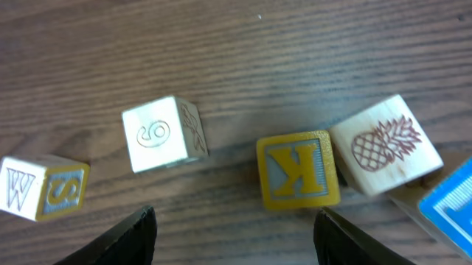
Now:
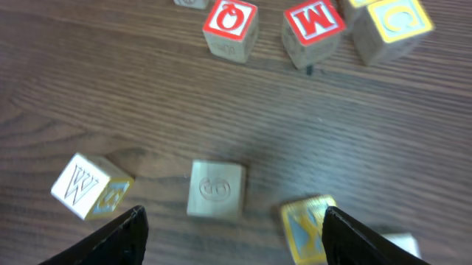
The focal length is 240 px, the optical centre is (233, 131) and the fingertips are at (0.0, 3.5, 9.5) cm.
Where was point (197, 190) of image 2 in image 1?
[135, 142]
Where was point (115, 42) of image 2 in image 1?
[19, 31]
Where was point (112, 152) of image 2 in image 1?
[59, 147]
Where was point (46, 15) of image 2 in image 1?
out of view
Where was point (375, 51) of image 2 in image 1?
out of view
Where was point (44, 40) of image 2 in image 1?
out of view
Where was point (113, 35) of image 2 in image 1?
[15, 24]
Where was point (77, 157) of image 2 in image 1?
[7, 161]
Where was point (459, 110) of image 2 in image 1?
out of view
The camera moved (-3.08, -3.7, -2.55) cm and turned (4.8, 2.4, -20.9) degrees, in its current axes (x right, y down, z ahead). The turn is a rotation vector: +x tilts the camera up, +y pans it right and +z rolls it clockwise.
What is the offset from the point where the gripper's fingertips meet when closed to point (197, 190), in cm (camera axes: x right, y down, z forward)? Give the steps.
In image 1: (135, 142)
Lens distortion: small
Corrected for the turn = (135, 142) rotated by (-4.8, -2.4, 20.9) degrees = (122, 124)
Disparity in x = 122 - 197 = -75 px
Pixels from centre = 122 - 233 = -111 px
Depth = (focal length * move right - pixels from centre * move ahead) / disparity = (240 * (-3.08) - (-111) * (-2.55)) / (-75) = (-739.2 - 283.05) / (-75) = -1022.25 / (-75) = 13.6 cm
Right of the camera = (x - centre x) * depth / focal length = (197 - 233) * 13.6 / 240 = -2.0 cm
Down from the camera = (y - centre y) * depth / focal length = (190 - 131) * 13.6 / 240 = 3.3 cm
From the fingertips = (right, down, depth) - fingertips = (-2.0, 3.3, 13.6) - (0.0, 3.5, 9.5) = (-2.0, -0.2, 4.1) cm
Between the fingers? no
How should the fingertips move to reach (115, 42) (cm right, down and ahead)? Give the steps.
In image 1: (19, 31)
Lens distortion: small
Corrected for the turn = (19, 31) rotated by (-4.8, -2.4, 20.9) degrees = (57, -19)
Disparity in y = -19 - 42 = -61 px
Pixels from centre = -19 - 131 = -150 px
Depth = (focal length * move down - pixels from centre * move ahead) / disparity = (240 * (-3.7) - (-150) * (-2.55)) / (-61) = (-888 - 382.5) / (-61) = -1270.5 / (-61) = 20.8 cm
Right of the camera: about -10.4 cm
Down from the camera: about -7.8 cm
From the fingertips = (right, down, depth) - fingertips = (-10.4, -7.8, 20.8) - (0.0, 3.5, 9.5) = (-10.4, -11.3, 11.3) cm
Between the fingers? no
